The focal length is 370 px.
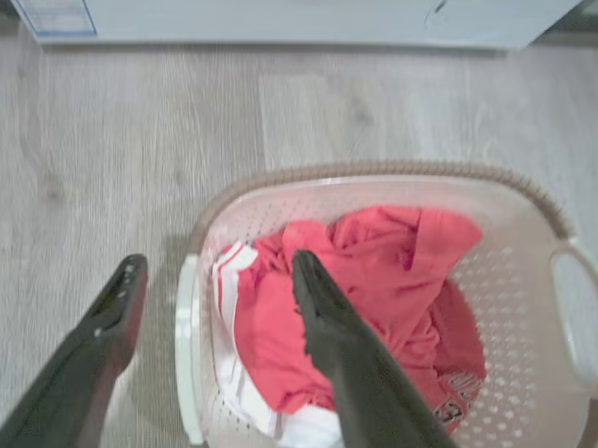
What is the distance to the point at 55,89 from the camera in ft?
1.278

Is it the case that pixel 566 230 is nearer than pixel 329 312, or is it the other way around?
pixel 329 312

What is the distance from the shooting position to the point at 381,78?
49.2 centimetres

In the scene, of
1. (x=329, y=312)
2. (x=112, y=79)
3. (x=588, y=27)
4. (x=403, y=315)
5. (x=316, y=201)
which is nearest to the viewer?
(x=329, y=312)

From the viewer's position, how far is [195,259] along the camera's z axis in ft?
0.796

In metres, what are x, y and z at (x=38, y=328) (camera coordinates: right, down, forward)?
(-0.259, 0.106, 0.329)

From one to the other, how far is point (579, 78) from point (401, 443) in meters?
0.694

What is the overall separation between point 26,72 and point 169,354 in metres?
0.372

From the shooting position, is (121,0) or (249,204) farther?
(121,0)

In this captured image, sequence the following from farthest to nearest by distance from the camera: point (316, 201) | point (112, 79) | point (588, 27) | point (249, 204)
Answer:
point (588, 27)
point (112, 79)
point (316, 201)
point (249, 204)

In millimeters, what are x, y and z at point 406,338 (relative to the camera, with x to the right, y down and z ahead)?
(98, 108, 370)

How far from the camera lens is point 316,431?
321mm

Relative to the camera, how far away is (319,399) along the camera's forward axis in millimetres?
329

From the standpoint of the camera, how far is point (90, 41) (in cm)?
37.8

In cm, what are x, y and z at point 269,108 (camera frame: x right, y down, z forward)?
(-3.6, -14.0, 44.7)

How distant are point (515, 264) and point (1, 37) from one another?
0.609 m

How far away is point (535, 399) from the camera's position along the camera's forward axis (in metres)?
0.327

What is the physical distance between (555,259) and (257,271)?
0.236m

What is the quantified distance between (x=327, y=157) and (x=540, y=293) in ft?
0.797

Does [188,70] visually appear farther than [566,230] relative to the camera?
Yes

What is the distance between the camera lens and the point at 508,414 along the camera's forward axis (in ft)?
1.103

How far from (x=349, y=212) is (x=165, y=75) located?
0.275 meters

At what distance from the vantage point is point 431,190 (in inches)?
12.95
